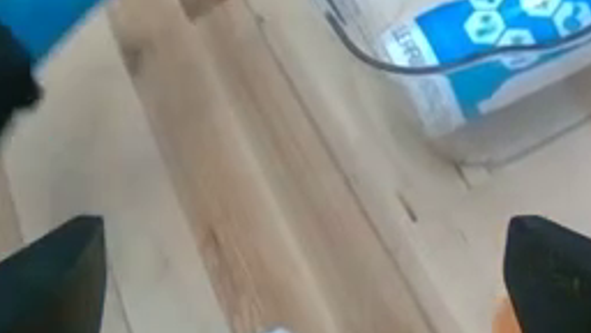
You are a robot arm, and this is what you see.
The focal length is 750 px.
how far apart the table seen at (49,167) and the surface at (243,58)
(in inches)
4.8
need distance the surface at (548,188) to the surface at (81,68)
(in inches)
10.2
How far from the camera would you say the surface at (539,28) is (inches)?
11.2
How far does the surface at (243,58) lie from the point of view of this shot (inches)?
15.2
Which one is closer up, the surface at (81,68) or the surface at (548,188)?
surface at (548,188)
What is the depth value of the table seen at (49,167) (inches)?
15.8
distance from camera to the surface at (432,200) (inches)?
12.9
